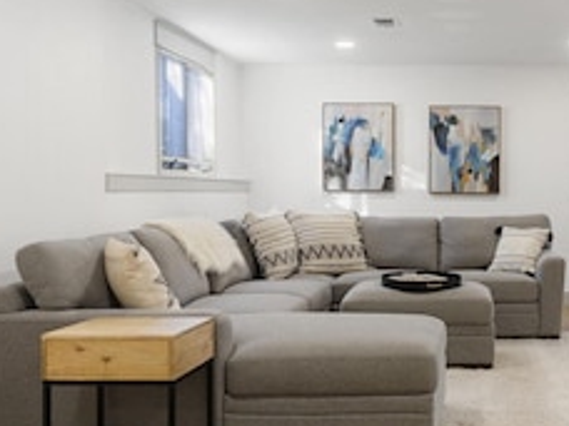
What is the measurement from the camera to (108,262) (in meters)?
3.60

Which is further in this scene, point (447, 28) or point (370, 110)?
point (370, 110)

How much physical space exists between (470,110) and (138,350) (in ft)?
15.9

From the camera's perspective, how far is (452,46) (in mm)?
5933

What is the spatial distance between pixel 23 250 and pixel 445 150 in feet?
14.4

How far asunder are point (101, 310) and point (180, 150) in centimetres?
258

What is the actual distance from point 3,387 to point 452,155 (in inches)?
180

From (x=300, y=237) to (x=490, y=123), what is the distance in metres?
2.20

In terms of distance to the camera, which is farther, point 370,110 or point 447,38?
point 370,110

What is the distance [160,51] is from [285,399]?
10.4 feet

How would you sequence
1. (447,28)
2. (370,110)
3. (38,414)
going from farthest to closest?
(370,110), (447,28), (38,414)

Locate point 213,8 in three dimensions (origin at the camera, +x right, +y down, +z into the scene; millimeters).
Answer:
(-428, -1362, 5173)

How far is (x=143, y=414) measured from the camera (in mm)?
3202

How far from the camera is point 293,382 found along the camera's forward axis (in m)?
3.06

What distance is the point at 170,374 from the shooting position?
2718 millimetres

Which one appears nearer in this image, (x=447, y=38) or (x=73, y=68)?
(x=73, y=68)

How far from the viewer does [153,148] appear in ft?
17.5

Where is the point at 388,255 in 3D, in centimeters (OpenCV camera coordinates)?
(87, 35, 615)

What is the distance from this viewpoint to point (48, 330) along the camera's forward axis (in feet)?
10.6

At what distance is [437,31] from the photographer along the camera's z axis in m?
5.41

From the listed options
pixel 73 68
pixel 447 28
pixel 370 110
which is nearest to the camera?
pixel 73 68

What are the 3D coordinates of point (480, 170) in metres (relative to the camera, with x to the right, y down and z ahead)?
(1.85, -0.40, 6.81)

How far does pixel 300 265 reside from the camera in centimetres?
587
